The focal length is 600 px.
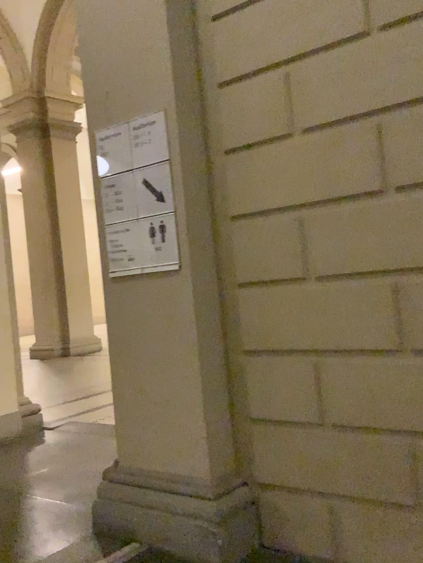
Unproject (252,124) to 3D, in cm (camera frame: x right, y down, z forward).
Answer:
(17, -64, 244)

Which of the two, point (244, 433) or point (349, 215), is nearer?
point (349, 215)

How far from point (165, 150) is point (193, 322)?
2.42 ft

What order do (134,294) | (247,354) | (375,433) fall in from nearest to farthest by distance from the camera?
1. (375,433)
2. (247,354)
3. (134,294)

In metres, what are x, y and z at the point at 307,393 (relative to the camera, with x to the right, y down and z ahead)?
(0.37, 0.44, 2.36)

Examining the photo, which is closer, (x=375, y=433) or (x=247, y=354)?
(x=375, y=433)

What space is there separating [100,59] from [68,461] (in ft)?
8.11

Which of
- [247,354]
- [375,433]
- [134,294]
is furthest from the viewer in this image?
[134,294]

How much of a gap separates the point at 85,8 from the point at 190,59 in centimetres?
63

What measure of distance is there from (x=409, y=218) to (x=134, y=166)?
1.19 meters

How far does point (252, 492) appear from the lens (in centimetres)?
252

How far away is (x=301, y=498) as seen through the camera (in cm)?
240

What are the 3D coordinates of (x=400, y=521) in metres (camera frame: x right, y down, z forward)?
(0.67, 0.85, 2.16)

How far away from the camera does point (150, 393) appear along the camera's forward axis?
2.67 meters

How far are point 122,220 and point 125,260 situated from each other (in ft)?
0.59

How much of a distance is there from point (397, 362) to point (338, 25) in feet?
4.07

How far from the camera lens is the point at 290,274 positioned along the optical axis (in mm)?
2378

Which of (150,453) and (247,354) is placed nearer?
(247,354)

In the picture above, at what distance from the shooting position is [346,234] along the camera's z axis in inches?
87.5

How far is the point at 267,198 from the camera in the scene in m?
2.42

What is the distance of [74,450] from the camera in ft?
13.4

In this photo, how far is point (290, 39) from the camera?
231 centimetres

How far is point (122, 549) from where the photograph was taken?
8.23 feet
